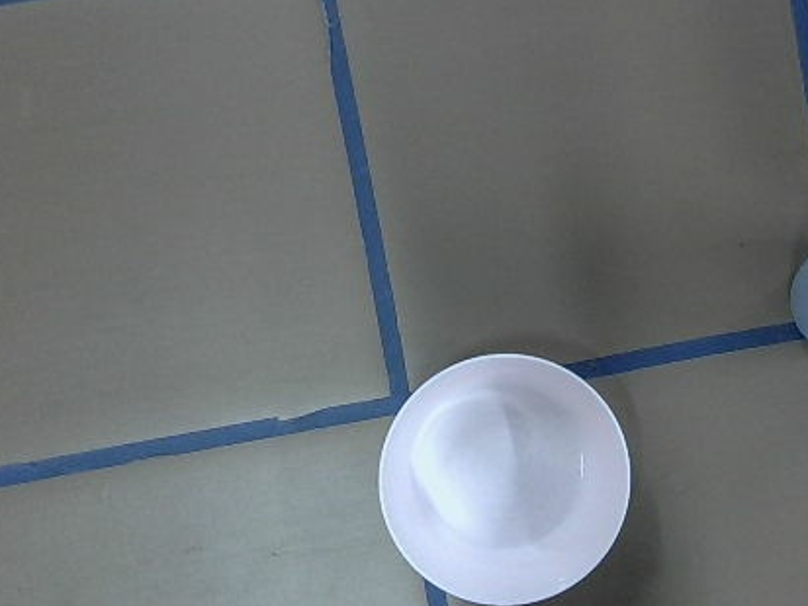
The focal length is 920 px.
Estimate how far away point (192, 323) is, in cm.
46.7
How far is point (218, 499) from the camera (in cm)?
47.0
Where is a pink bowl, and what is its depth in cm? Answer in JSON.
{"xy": [503, 481], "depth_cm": 47.2}
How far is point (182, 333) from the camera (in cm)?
46.7
